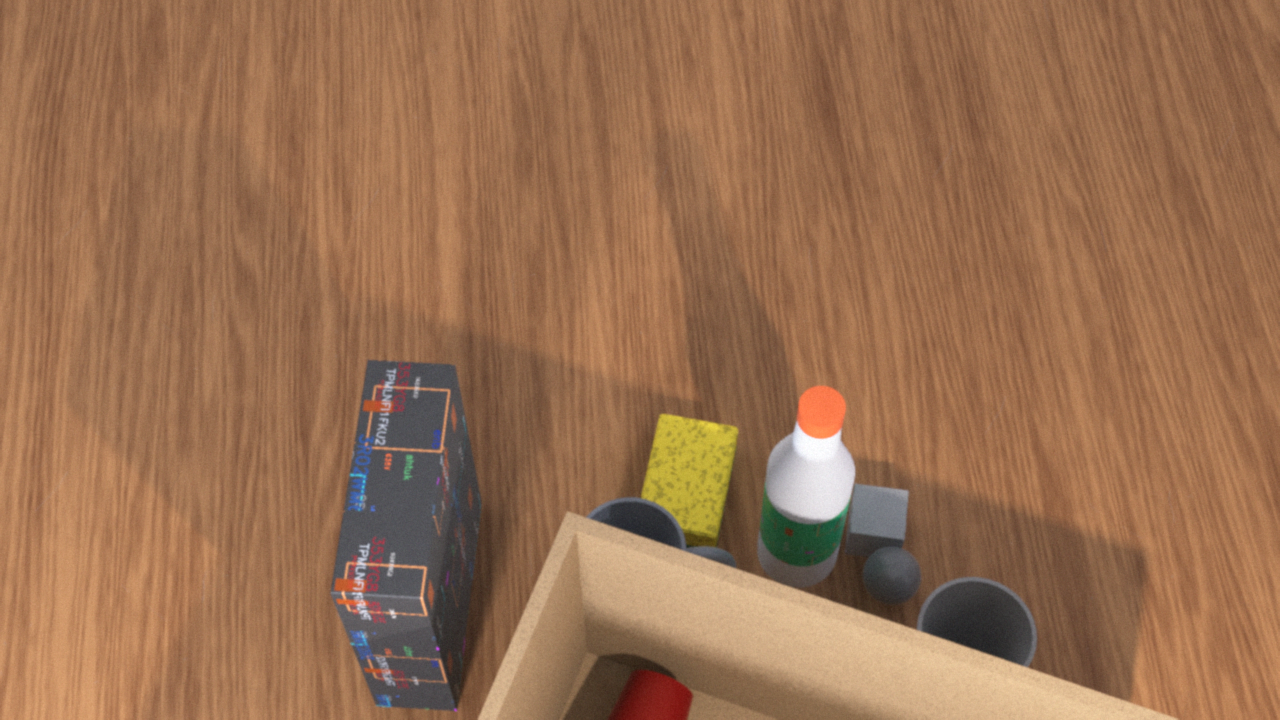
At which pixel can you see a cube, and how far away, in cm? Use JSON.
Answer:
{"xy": [876, 519], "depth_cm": 133.6}

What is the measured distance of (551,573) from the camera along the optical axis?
112.3 centimetres

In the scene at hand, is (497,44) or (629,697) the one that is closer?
(629,697)

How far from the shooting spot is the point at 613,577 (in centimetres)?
118.2

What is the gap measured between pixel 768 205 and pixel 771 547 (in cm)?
33.6

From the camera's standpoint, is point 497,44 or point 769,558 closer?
point 769,558

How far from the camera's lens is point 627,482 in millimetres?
1396

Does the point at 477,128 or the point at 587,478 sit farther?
the point at 477,128

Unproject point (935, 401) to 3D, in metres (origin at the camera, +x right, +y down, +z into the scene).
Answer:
(0.232, 0.033, 1.429)

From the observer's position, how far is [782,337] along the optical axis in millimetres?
1458

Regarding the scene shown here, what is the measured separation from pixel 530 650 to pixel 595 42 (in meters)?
0.673

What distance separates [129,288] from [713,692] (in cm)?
58.4

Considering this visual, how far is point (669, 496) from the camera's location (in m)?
1.356

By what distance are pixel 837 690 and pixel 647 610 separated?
13.7 centimetres

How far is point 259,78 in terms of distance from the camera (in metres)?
1.589

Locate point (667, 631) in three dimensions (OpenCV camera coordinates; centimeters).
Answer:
(1.9, 18.3, 123.0)

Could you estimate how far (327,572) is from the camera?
1361 mm

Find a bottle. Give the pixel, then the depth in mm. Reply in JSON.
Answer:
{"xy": [807, 494], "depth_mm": 1224}

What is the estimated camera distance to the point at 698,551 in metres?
1.276
